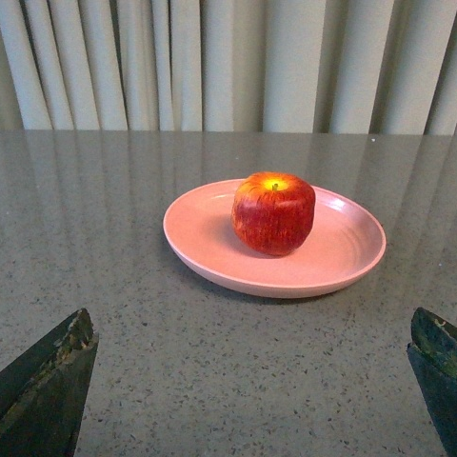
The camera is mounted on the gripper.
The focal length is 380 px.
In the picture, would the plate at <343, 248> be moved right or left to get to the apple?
left

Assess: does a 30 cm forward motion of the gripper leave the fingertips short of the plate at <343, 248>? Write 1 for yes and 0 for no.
0

